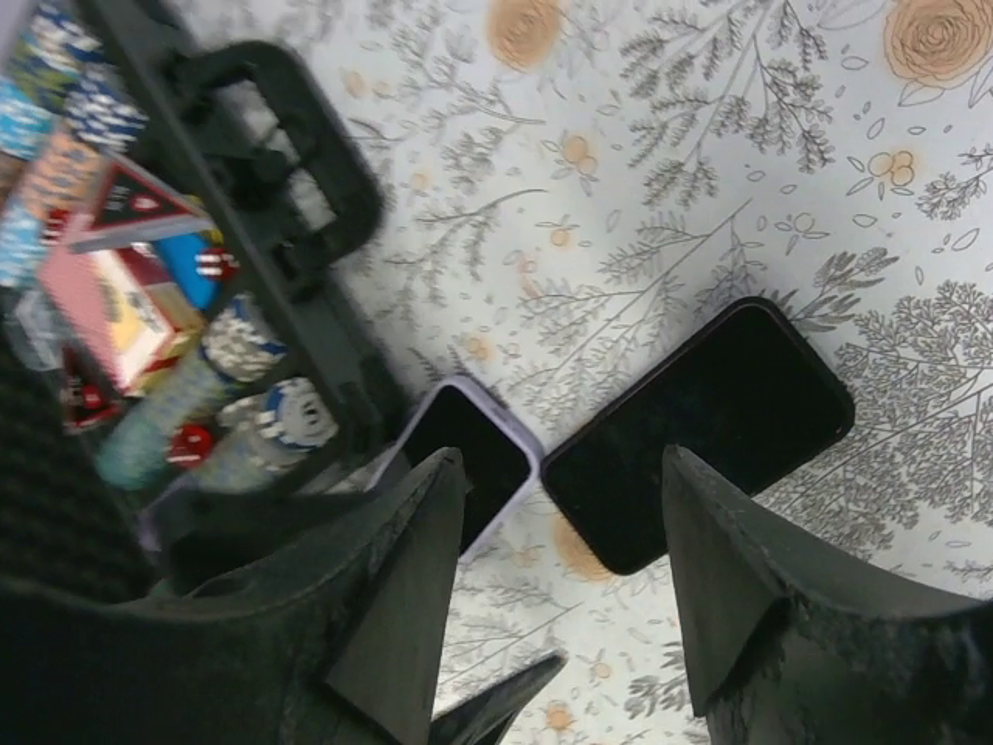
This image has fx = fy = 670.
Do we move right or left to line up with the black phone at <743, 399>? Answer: right
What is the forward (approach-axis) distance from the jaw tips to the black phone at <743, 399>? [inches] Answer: 4.2 in
